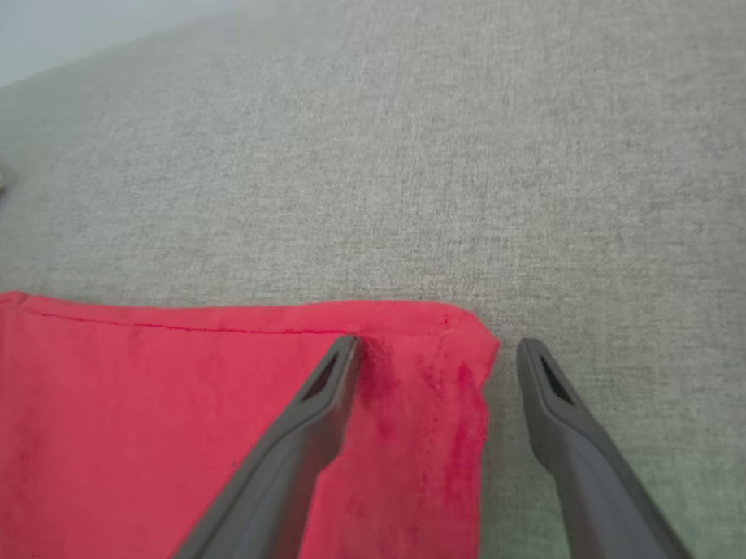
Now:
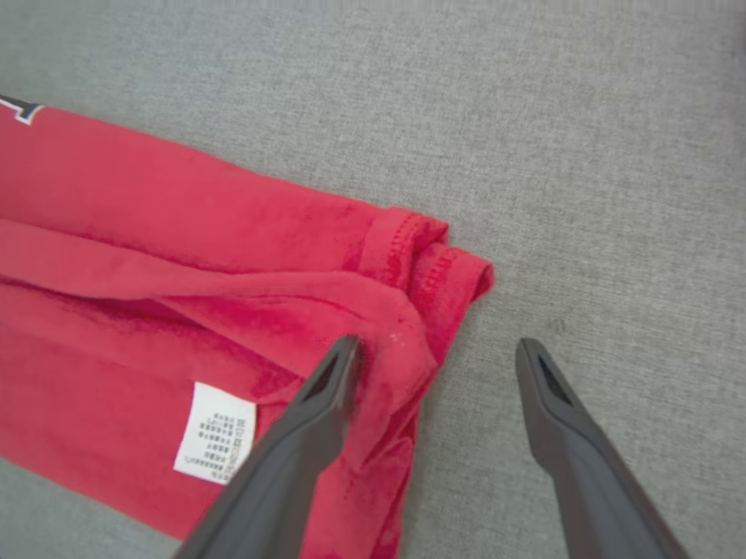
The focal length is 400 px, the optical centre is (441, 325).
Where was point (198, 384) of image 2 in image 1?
out of view
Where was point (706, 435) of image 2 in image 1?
out of view
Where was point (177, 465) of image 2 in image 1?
out of view
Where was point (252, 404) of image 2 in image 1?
out of view
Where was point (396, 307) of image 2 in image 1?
moved
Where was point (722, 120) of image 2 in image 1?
out of view
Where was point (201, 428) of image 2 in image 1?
out of view
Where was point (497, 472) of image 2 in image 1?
out of view
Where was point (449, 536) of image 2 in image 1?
out of view
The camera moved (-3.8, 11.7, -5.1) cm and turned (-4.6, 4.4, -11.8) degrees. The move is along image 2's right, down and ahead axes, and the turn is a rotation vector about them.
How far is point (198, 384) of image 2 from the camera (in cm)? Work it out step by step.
Same point in image 1: out of view, so can't triangulate
Estimated depth ≈ 14.3 cm
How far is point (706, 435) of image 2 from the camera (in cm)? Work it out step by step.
Same point in image 1: out of view, so can't triangulate
Estimated depth ≈ 12.4 cm
